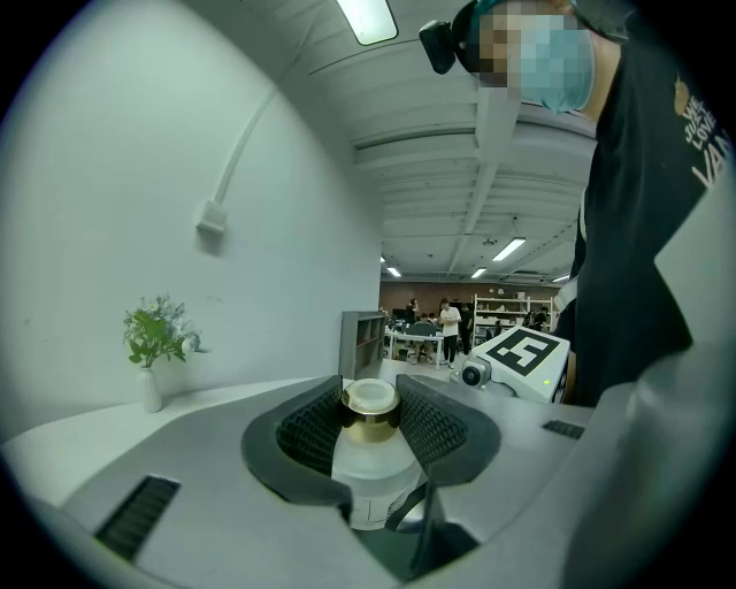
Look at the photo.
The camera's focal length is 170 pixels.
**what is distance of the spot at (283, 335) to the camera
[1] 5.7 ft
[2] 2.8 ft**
2

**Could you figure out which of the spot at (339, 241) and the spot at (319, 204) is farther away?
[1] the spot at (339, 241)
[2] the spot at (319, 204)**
1

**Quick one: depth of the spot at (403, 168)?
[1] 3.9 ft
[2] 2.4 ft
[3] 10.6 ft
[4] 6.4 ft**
4

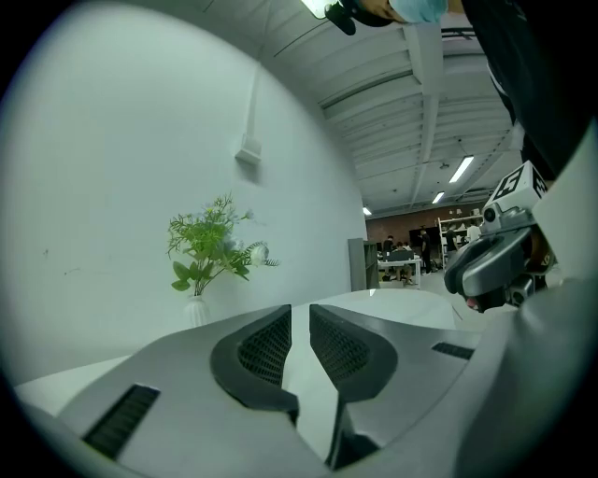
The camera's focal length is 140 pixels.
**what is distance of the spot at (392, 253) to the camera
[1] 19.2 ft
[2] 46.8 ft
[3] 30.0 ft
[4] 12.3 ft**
4

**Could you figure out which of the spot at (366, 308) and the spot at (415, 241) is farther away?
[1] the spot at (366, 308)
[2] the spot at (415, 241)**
2

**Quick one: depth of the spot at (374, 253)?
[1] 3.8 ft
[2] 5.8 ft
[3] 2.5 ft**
2

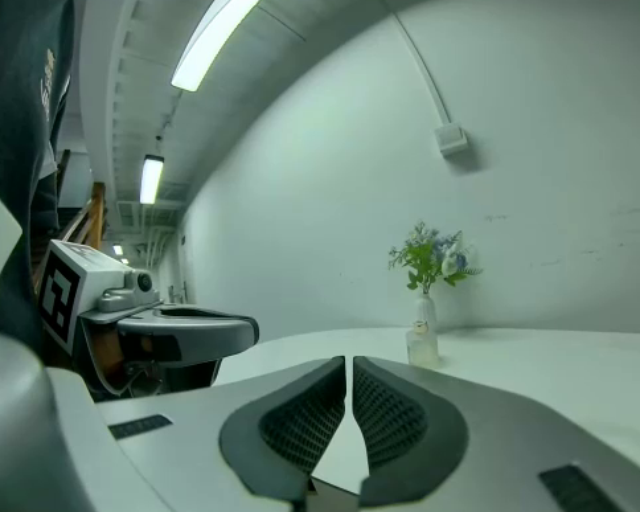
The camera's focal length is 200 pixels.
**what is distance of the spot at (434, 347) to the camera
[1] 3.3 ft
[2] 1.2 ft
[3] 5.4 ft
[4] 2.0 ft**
2

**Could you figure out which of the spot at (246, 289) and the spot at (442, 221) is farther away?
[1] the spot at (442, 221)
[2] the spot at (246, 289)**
2

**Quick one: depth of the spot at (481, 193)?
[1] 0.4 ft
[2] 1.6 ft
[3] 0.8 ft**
2

